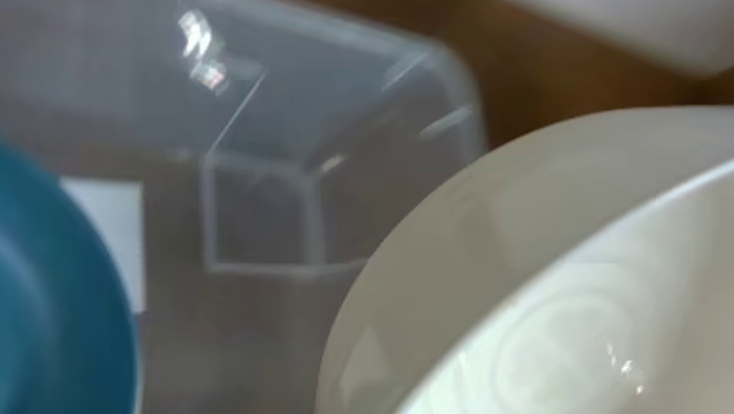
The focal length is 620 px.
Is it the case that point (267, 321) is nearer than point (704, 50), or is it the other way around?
point (267, 321)

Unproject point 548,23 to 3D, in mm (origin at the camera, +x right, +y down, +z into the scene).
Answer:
(197, -200, 705)

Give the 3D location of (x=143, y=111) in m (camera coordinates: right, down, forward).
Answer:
(-0.123, -0.053, 0.337)

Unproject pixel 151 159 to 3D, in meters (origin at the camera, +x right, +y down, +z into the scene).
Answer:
(-0.128, -0.028, 0.361)

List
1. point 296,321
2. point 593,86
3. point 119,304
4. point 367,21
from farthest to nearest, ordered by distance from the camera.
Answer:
1. point 593,86
2. point 367,21
3. point 296,321
4. point 119,304

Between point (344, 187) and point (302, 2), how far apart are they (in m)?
0.153

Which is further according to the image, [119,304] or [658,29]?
[658,29]

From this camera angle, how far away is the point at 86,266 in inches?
10.29

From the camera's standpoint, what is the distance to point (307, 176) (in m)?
0.429

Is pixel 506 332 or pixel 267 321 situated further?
pixel 267 321

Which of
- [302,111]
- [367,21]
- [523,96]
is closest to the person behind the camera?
[302,111]

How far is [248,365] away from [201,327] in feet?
0.121

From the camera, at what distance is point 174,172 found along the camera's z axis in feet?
1.204

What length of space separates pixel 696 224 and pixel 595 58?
0.683 metres

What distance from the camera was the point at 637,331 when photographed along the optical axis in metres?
0.129

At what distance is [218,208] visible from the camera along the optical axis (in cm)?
37.7

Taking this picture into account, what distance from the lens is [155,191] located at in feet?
1.167

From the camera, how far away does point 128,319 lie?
25.8 centimetres

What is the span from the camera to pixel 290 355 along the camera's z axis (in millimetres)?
375

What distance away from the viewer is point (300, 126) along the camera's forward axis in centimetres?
37.6

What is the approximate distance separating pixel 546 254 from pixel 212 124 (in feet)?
1.029

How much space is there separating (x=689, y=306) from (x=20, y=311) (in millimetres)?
260

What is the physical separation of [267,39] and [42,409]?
19.6cm
